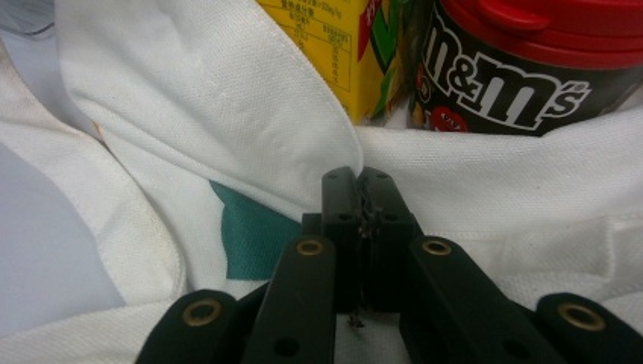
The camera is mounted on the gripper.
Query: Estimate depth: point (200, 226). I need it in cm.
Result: It's roughly 10.3 centimetres from the lens.
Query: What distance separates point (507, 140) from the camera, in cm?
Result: About 8.7 centimetres from the camera.
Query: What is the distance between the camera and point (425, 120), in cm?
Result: Around 12.7 centimetres.
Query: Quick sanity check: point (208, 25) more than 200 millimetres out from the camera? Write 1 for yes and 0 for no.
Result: 0
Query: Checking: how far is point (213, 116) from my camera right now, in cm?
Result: Close to 9.8 centimetres.
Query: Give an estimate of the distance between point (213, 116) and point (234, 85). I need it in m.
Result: I get 0.012 metres.
